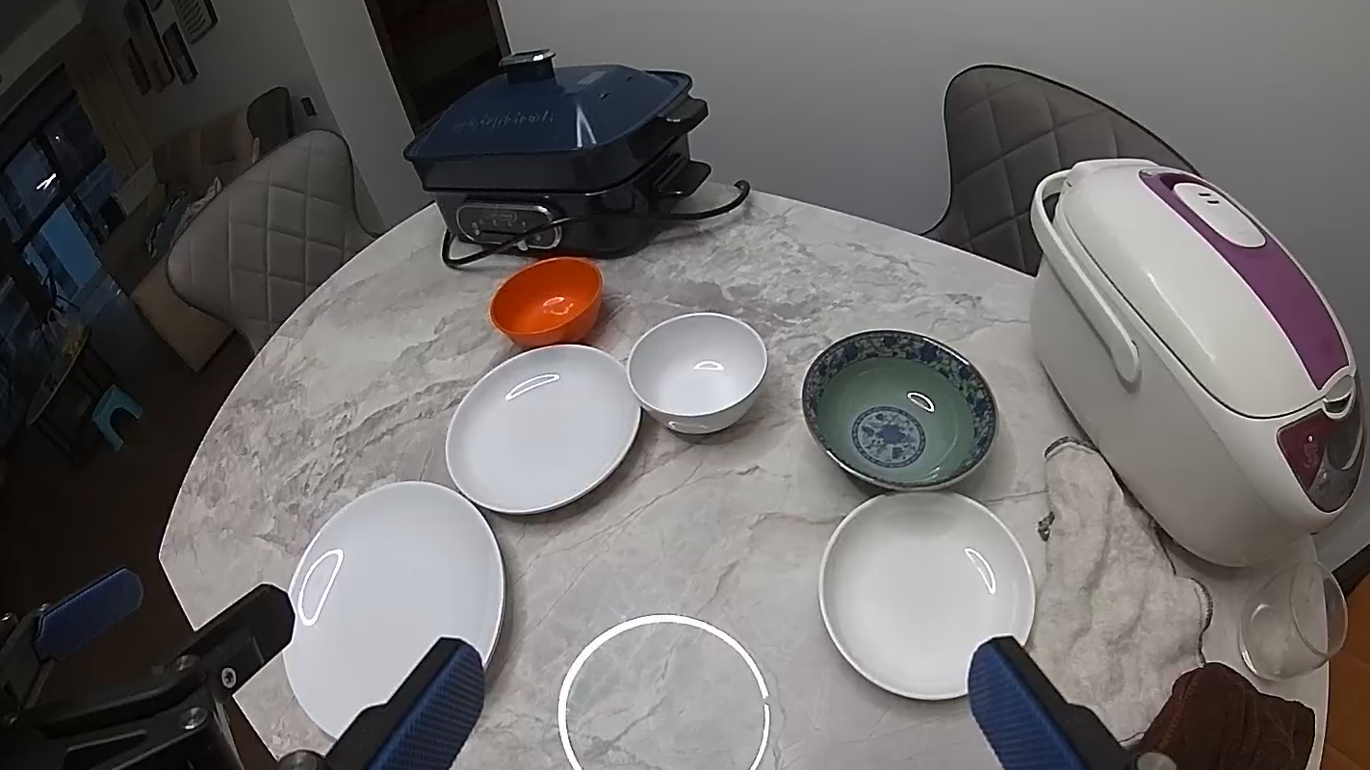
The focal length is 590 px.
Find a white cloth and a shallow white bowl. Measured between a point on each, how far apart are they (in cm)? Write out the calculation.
White cloth: pixel (1120, 624), depth: about 32.8 cm
Shallow white bowl: pixel (698, 368), depth: about 50.0 cm
Difference in the image plane: about 35.0 cm
Depth difference = 50.0 - 32.8 = 17.2 cm
Distance = sqrt(difference in the image plane^2 + depth difference^2) = sqrt(35.0^2 + 17.2^2) = 39.0 cm
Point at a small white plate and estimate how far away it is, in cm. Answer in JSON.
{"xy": [922, 577], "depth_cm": 38.7}
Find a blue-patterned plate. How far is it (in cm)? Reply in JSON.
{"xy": [895, 407], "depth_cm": 45.7}
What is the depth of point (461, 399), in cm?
51.6
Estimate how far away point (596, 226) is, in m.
0.564
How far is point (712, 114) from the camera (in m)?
1.020
